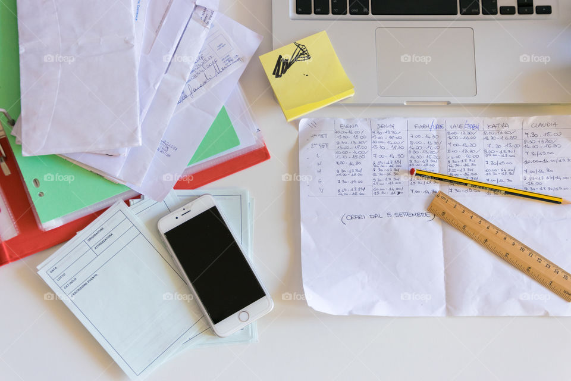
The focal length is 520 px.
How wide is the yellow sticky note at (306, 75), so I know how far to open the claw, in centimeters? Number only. 8.6
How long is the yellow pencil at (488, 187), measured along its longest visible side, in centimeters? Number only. 16.9
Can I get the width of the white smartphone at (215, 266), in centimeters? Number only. 6.6
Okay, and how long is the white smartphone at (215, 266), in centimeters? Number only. 13.5
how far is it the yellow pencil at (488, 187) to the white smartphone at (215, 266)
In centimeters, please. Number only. 29.4
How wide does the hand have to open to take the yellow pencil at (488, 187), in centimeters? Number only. 0.6
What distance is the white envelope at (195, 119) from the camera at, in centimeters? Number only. 53.3
